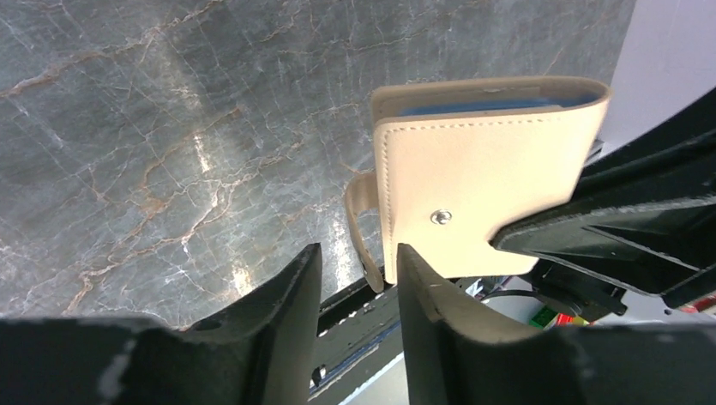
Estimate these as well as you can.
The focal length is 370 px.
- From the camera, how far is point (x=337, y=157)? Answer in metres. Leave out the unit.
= 0.260
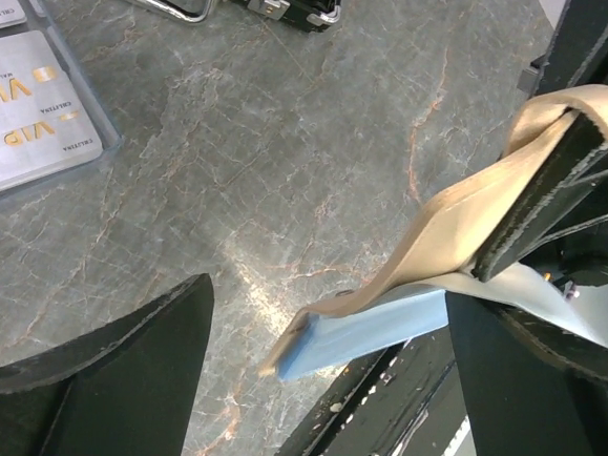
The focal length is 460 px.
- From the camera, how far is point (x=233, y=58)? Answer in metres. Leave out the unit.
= 0.381
